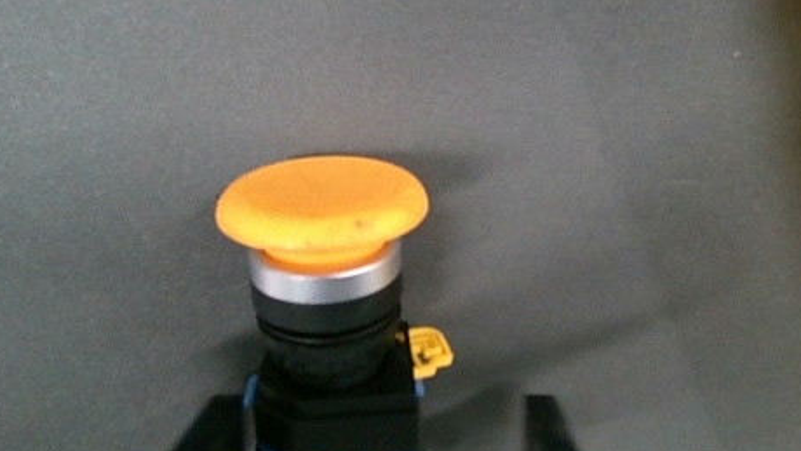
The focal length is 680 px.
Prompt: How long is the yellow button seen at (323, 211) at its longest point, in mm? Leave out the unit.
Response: 39

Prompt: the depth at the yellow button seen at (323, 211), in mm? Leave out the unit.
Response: 121

